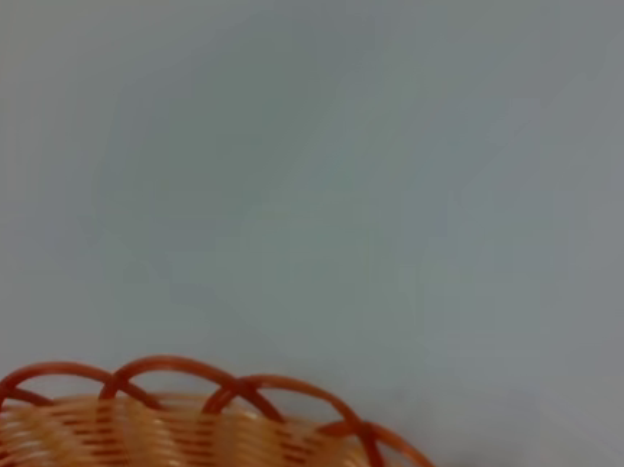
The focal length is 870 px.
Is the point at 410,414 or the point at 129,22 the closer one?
the point at 410,414

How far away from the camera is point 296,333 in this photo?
27.3cm

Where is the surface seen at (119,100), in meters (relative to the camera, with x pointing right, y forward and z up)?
(-0.072, 0.325, 0.050)

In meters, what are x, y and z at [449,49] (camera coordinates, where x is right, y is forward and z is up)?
(0.048, 0.313, 0.064)

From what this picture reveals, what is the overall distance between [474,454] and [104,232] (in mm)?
142

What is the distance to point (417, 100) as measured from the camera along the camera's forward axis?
0.998ft

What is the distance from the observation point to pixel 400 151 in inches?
11.64

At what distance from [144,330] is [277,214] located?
0.191 ft

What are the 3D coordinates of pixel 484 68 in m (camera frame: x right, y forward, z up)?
(0.059, 0.307, 0.056)

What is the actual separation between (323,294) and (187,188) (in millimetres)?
64

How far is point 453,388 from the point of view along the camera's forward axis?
0.260 m

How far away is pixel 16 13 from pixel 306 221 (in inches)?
6.25

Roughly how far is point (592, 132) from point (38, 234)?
18.9cm

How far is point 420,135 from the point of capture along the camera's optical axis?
0.976 ft

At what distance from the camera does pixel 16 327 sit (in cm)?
28.7

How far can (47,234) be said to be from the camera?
302 millimetres

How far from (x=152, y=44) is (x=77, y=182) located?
0.064 meters

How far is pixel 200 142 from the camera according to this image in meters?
0.311

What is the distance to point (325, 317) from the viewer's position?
0.274m
